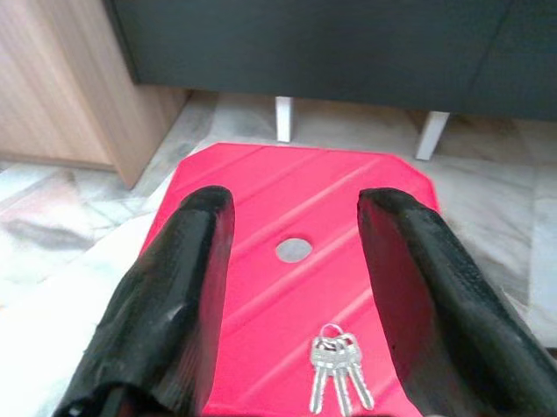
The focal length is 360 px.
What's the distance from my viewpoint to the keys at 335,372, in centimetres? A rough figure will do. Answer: 23 centimetres
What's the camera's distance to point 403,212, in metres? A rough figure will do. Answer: 0.07 metres
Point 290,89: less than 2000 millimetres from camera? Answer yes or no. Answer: Yes
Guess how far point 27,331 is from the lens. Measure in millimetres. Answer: 699 millimetres
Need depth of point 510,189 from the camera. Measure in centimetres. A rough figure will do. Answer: 91 centimetres
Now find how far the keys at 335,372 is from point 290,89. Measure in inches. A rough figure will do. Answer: 28 inches
